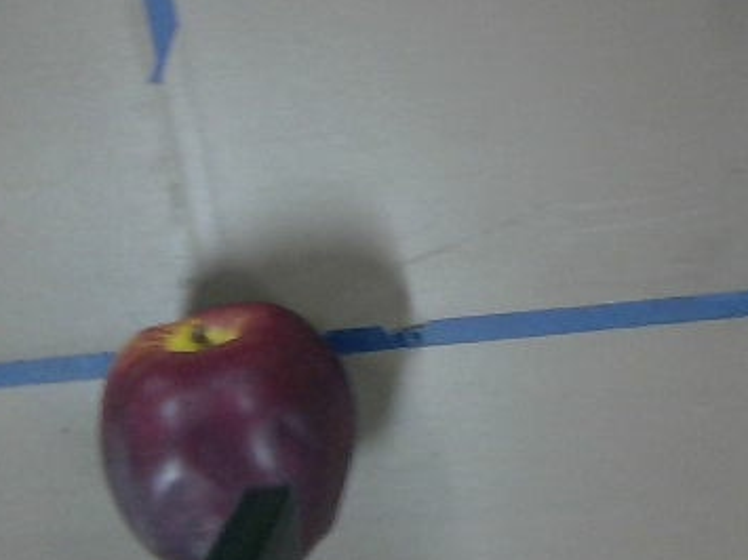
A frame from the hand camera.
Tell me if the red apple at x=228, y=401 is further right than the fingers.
no
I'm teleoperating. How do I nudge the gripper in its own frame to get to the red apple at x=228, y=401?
left: 9.9 cm, down: 3.3 cm, forward: 13.1 cm
